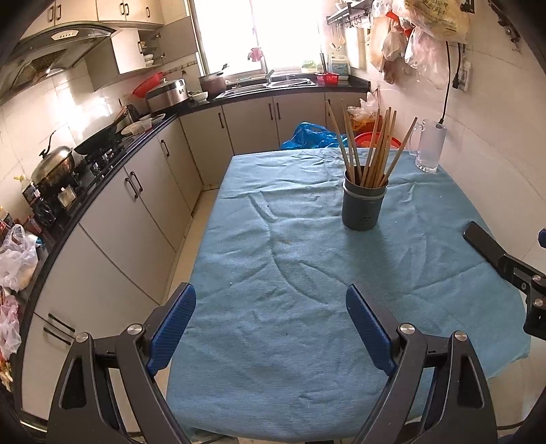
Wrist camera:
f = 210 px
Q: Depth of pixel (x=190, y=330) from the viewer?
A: about 28 cm
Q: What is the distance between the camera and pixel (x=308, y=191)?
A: about 48 cm
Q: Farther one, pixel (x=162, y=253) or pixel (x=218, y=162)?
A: pixel (x=218, y=162)
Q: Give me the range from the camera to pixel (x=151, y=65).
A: about 118 cm
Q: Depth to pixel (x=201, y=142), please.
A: about 151 cm
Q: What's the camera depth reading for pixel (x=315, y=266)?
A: about 34 cm
